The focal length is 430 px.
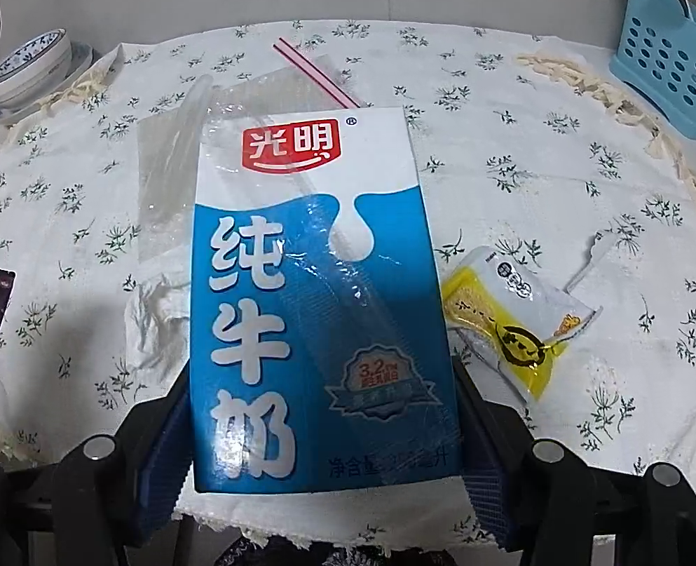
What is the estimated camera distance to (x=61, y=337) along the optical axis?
28.1 centimetres

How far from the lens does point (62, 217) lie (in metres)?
0.348

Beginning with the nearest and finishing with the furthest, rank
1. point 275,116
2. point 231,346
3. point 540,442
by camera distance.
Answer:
point 540,442
point 231,346
point 275,116

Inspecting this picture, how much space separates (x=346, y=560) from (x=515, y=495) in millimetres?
600

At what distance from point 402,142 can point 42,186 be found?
1.449 ft

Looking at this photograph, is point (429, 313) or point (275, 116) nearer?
point (429, 313)

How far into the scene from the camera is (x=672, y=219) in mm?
299

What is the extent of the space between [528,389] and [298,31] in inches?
19.42

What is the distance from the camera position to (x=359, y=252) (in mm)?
108

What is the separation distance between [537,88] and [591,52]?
0.160 meters

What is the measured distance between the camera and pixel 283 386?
0.314 ft

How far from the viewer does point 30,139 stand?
1.408 feet

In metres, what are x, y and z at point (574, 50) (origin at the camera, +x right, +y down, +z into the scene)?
(0.276, -0.272, 0.413)

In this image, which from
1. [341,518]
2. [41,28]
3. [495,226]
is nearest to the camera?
[341,518]

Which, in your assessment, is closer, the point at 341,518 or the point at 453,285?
the point at 341,518

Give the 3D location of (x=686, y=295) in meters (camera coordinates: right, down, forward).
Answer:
(0.263, 0.014, 0.260)

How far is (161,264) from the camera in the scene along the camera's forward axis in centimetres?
31.0

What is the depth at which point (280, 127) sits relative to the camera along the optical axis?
4.76 inches

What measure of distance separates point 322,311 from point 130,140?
40.6 cm

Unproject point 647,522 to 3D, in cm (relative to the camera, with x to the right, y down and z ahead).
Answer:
(5.4, 4.4, 5.5)

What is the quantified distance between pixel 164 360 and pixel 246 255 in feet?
0.625

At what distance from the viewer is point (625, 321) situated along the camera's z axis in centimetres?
25.6

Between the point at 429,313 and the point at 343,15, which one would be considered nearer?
the point at 429,313
